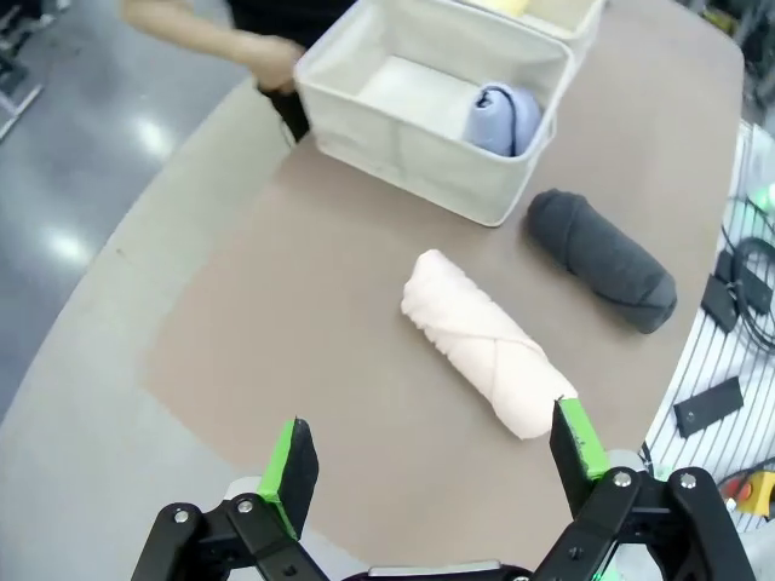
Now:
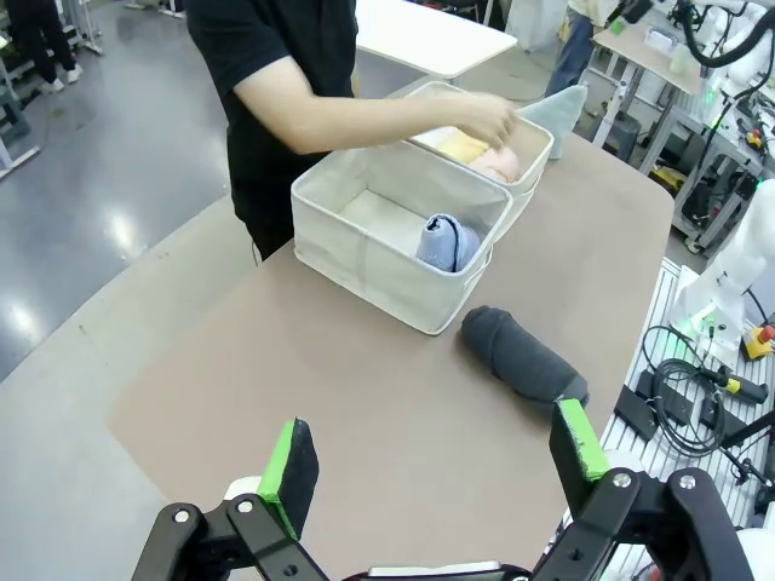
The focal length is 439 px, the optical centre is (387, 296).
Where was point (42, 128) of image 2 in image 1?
[41, 66]
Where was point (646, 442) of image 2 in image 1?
[726, 333]
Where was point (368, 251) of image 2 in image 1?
[404, 137]
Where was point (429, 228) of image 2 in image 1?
[478, 104]
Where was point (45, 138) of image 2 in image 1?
[46, 74]
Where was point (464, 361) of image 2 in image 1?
[532, 254]
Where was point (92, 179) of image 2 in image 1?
[103, 97]
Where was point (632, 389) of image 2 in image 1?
[713, 273]
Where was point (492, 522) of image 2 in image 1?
hidden
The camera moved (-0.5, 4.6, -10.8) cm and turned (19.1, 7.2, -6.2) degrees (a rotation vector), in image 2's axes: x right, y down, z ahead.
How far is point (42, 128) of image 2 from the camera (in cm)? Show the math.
In image 1: (41, 66)
Lens distortion: too large to triangulate
Depth: about 226.3 cm
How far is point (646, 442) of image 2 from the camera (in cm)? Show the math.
In image 1: (726, 333)
Lens distortion: too large to triangulate
Depth: about 72.5 cm
